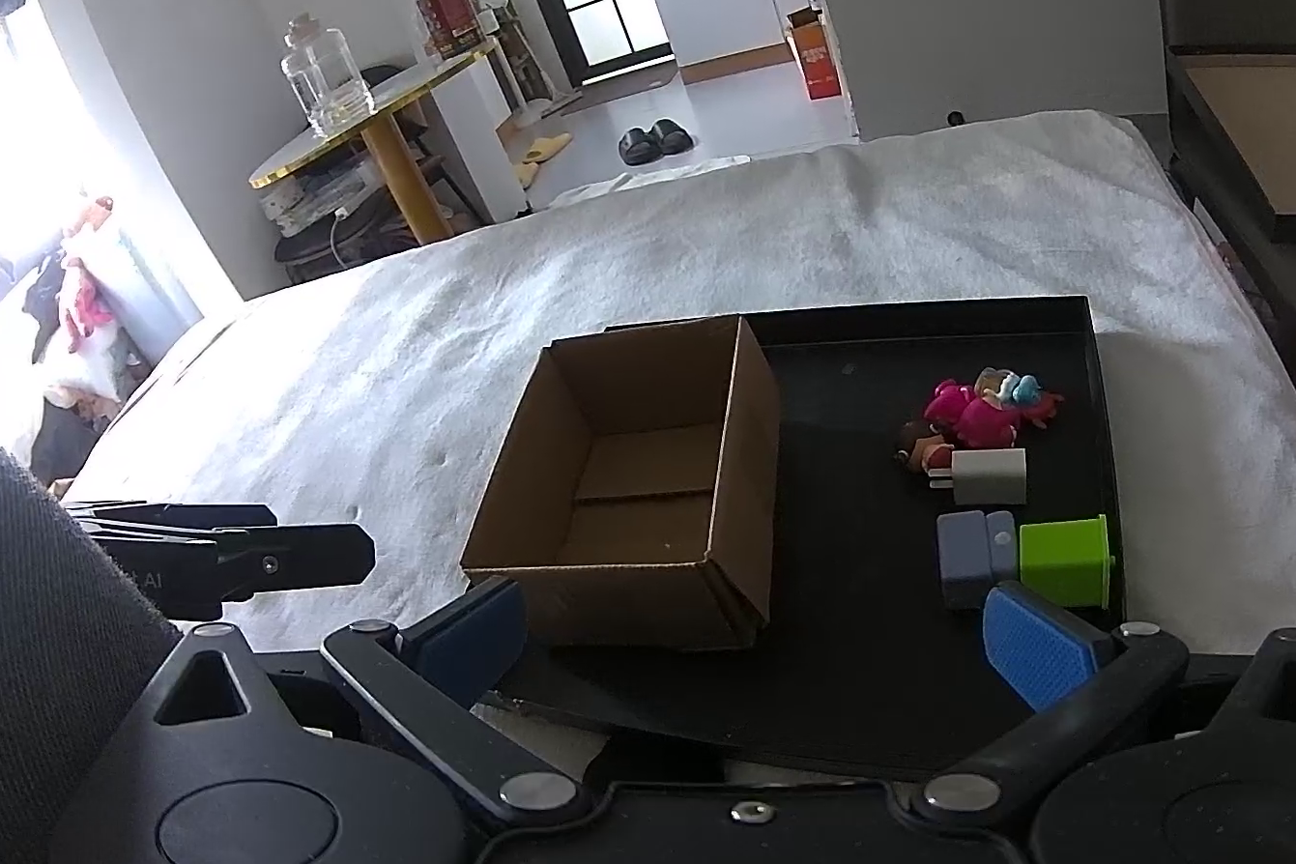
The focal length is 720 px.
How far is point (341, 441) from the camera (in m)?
0.68
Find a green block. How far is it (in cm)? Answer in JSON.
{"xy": [1062, 561], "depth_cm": 32.9}
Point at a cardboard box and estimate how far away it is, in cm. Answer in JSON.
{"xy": [627, 504], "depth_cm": 48.0}
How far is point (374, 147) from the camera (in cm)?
115.6
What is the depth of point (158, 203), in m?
1.34
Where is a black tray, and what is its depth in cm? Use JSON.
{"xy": [864, 678], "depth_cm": 35.4}
